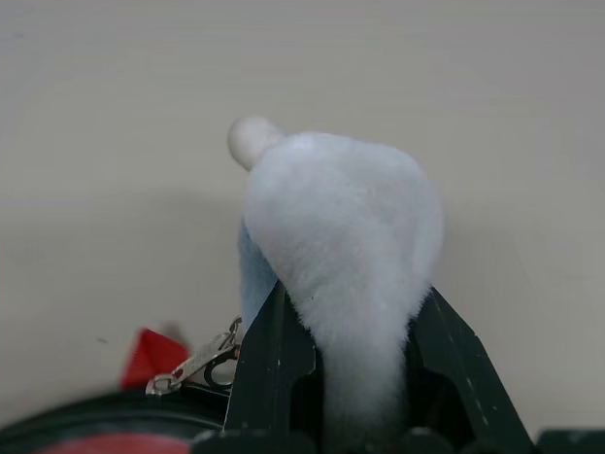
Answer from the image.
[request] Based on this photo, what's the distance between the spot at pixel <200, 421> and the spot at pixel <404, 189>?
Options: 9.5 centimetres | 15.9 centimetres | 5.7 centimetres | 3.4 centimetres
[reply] 9.5 centimetres
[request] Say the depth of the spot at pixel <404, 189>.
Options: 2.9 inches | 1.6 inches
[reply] 2.9 inches
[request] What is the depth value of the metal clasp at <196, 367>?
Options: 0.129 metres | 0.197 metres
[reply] 0.129 metres
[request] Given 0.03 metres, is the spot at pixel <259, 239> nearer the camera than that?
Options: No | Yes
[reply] No
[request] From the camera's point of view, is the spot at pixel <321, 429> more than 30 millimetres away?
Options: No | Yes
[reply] Yes
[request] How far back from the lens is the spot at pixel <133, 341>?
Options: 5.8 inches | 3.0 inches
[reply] 5.8 inches
